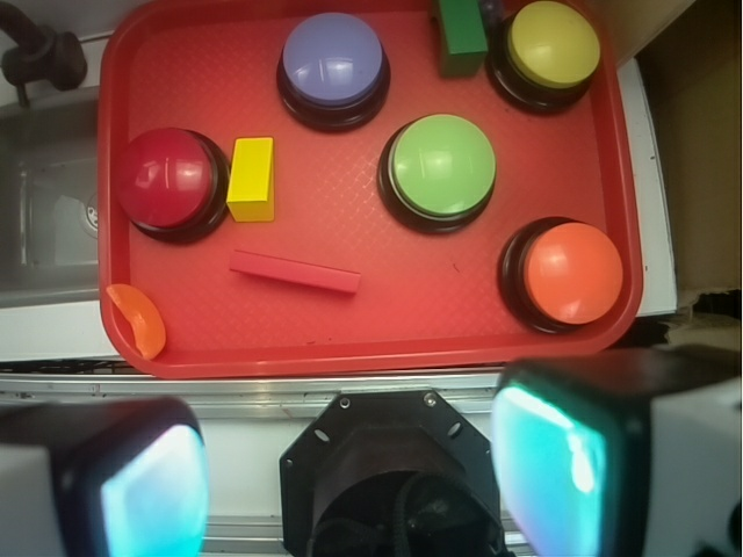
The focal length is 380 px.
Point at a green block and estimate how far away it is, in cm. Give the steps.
Position in the image: (462, 36)
Edge pixels: (440, 40), (484, 34)
Size in pixels = √((484 − 440)² + (40 − 34)²) = 44 px
Physical size ≈ 3.3 cm
Depth = focal length × physical size ÷ size in pixels = 380 × 3.3 ÷ 44 = 28.5 cm
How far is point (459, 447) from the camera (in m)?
0.255
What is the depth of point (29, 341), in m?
0.289
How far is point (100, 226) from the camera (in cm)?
27.4
